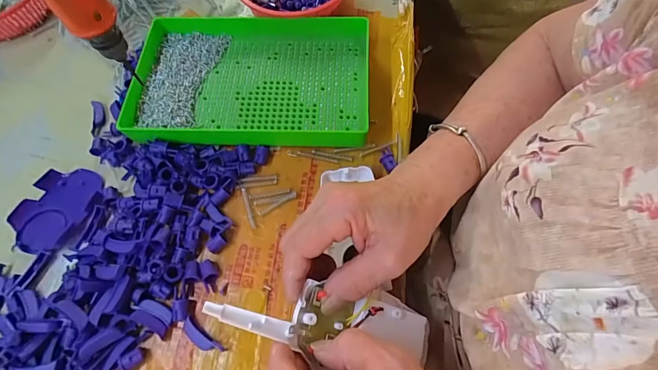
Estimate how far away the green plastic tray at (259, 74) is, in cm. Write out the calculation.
Edge pixels: (127, 89), (369, 89)
Physical span ≈ 25.9 cm
Span in pixels = 369 − 127 = 242 px
Focal length ≈ 380 px
Distance from the camera = focal length × physical span / span in pixels = 380 × 25.9 / 242 = 40.7 cm
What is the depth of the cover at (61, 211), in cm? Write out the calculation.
Edge pixels: (89, 170), (21, 251)
Physical span ≈ 10.2 cm
Span in pixels = √((89 − 21)² + (251 − 170)²) = 106 px
Distance from the camera = focal length × physical span / span in pixels = 380 × 10.2 / 106 = 36.6 cm
